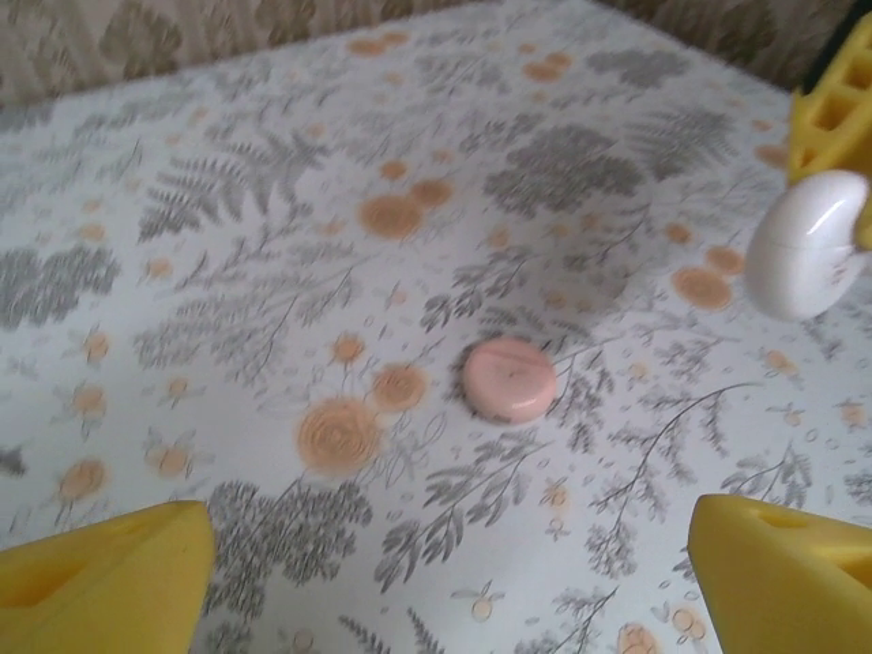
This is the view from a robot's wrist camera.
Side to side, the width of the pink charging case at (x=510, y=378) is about 4.8 centimeters.
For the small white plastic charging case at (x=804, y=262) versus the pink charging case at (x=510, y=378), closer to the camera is the small white plastic charging case.
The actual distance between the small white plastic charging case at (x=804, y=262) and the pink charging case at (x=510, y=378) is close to 14.5 centimeters.
